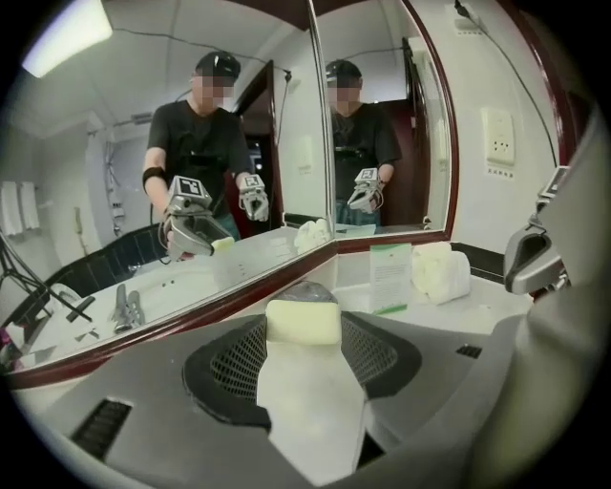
At what distance from the camera does the rounded metal soap dish @ (308, 290) appear? (in inches) Use a full sentence.
The z-distance from the camera to the rounded metal soap dish @ (308, 290) is 9.3 inches.
nearer the camera? the spot at (384, 301) or the spot at (368, 257)
Use a full sentence.
Between the spot at (384, 301) and the spot at (368, 257), the one that comes first in depth is the spot at (384, 301).
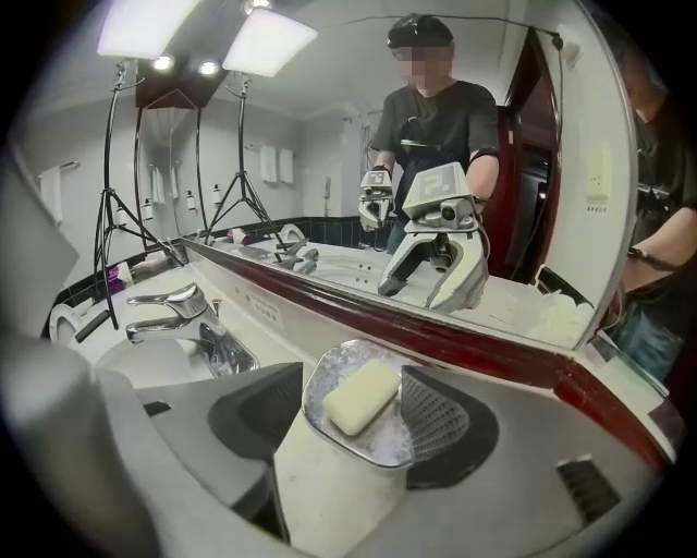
At what distance from the camera does the spot at (382, 377) appear? (in inches) Use a full sentence.
The z-distance from the camera to the spot at (382, 377) is 4.4 inches.
nearer the camera? the spot at (449, 208) or the spot at (376, 377)
Use a full sentence.
Between the spot at (449, 208) and the spot at (376, 377), the one that comes first in depth is the spot at (376, 377).
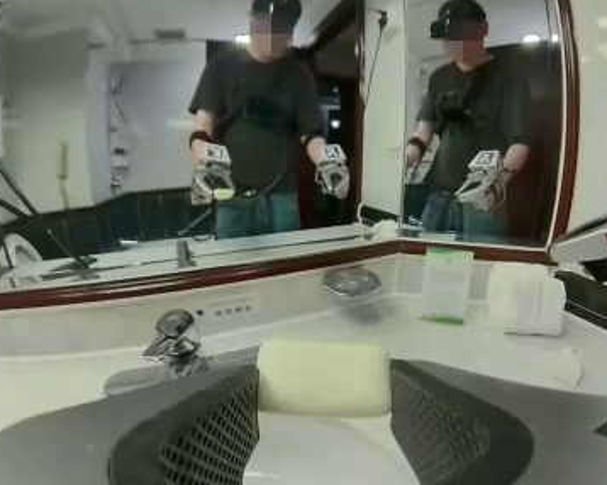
At what distance from the camera does the soap dish @ (353, 284) appear? (in inches) Use a full sentence.
The z-distance from the camera to the soap dish @ (353, 284) is 17.8 inches.
nearer the camera? the spot at (151, 133) or the spot at (331, 380)
Use a full sentence.
Between the spot at (151, 133) and the spot at (331, 380), the one that comes first in depth is the spot at (331, 380).
